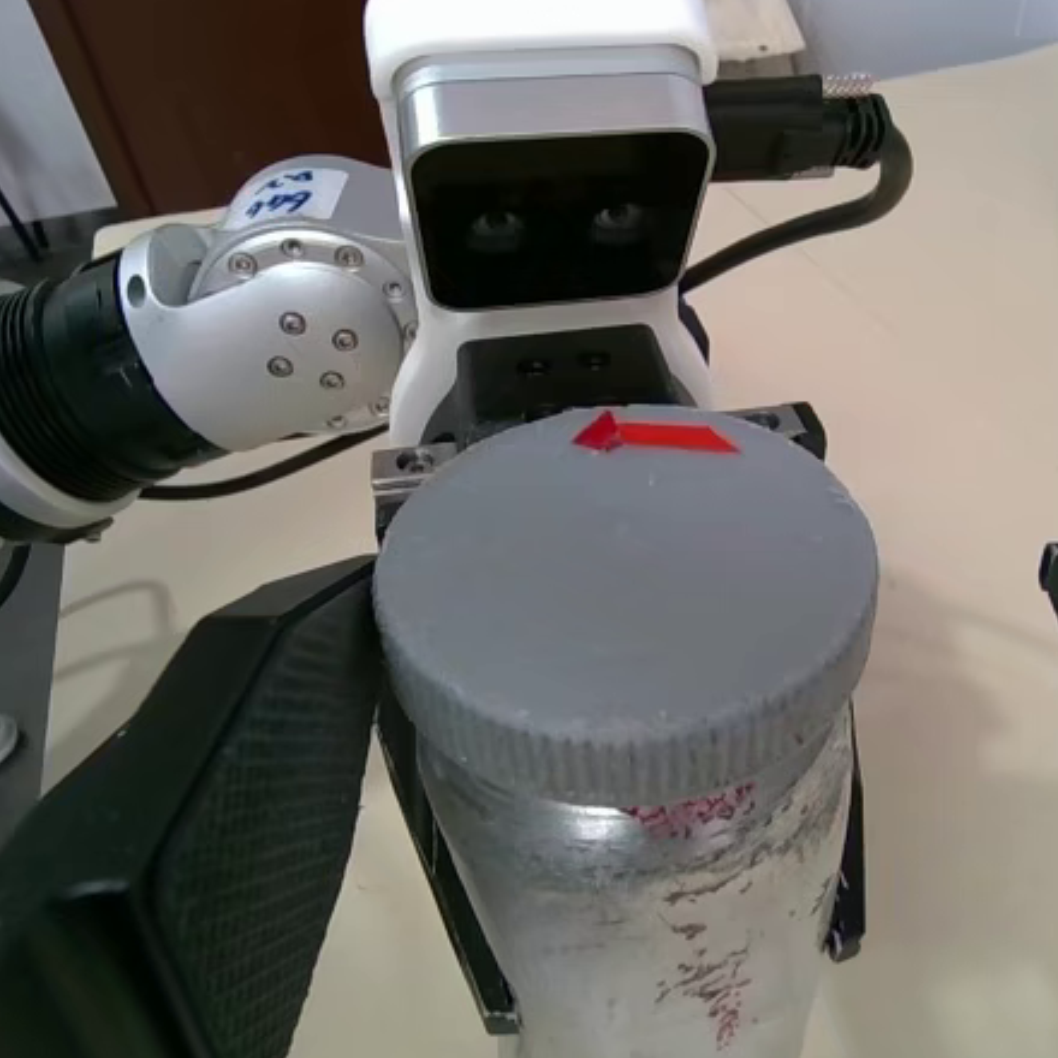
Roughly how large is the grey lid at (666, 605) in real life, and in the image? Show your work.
Real span ≈ 4.4 cm
Edge pixels: (376, 605), (874, 605)
Span in the image = 874 - 376 = 498 px
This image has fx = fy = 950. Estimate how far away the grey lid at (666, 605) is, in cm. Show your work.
Distance = focal length × real span / span in the image = 950 × 4.4 / 498 = 8.4 cm
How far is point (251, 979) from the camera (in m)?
0.065
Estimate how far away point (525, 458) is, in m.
0.103
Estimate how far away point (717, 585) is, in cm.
8.5
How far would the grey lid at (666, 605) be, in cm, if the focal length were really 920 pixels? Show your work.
Distance = focal length × real span / span in the image = 920 × 4.4 / 498 = 8.1 cm
